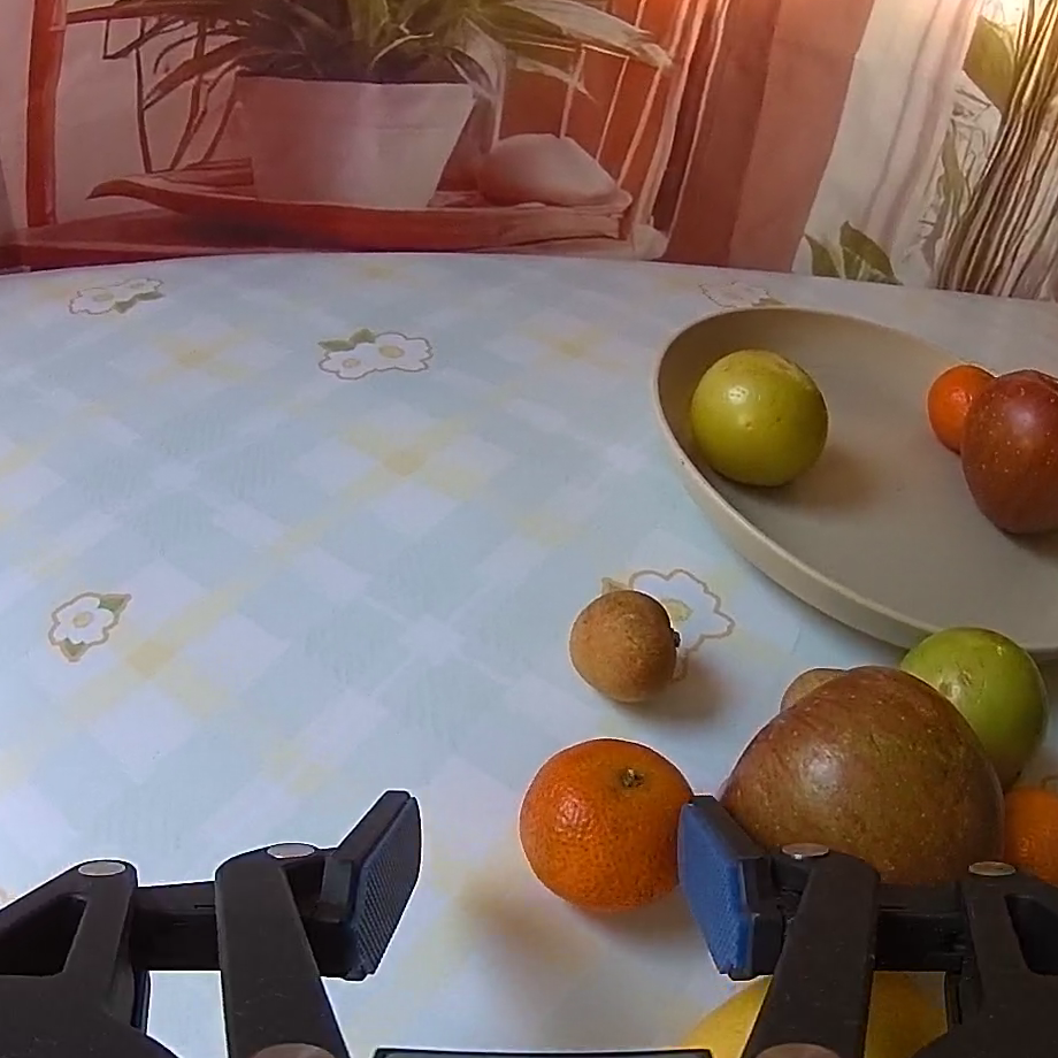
Which one is deeper in the image, the mandarin @ (605,823) or the brown longan-like fruit @ (622,645)?

brown longan-like fruit

Tell me the distance from the camera to the big brownish fruit @ (867,781). In cm, please. Leave out the unit.

14.2

Quick check: width of the brown longan-like fruit @ (622,645), in cm? Leave out the unit.

2.8

What's the 3D distance the mandarin @ (605,823) to the big brownish fruit @ (867,781), in cm? Leave out the unit.

5.1

